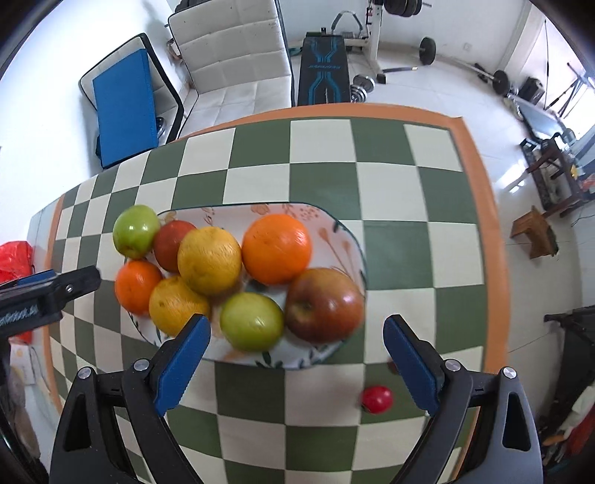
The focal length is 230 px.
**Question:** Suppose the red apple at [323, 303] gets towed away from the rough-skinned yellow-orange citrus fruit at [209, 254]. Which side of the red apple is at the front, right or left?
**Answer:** right

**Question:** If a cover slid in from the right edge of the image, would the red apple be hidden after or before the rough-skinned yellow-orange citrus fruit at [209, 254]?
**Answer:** before

